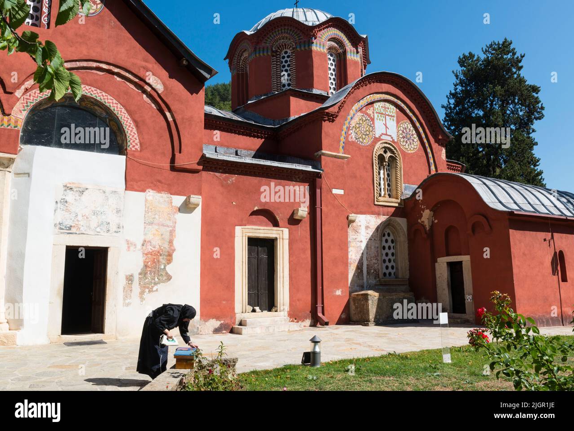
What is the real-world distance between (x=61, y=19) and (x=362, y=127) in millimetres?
12306

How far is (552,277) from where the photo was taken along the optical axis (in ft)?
40.9

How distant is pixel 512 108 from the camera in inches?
1067

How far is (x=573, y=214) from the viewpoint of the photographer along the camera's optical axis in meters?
13.7

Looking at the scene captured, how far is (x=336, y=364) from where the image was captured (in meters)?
6.71

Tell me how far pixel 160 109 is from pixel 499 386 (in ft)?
30.4

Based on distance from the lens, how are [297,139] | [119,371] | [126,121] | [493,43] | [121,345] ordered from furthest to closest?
[493,43] → [297,139] → [126,121] → [121,345] → [119,371]

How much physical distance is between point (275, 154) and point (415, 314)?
669 cm

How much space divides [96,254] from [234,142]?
569 centimetres

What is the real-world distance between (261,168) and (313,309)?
4.11 meters

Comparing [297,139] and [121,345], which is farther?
[297,139]

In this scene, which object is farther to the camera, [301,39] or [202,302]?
[301,39]

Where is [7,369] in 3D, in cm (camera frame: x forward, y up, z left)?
(641, -217, 394)

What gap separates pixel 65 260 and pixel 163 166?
13.7 ft

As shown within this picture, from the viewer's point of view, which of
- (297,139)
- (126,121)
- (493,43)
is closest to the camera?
(126,121)

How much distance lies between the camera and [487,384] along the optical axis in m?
5.29

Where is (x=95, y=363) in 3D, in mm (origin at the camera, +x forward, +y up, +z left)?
(7044, -2280, 2959)

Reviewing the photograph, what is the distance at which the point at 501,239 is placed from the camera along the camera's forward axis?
11887mm

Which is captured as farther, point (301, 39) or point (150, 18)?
point (301, 39)

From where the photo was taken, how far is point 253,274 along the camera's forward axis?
12.0 meters

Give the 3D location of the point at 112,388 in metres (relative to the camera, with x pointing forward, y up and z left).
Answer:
(5.34, -2.02, 2.05)

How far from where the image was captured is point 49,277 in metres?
9.21

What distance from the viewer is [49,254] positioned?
9273mm
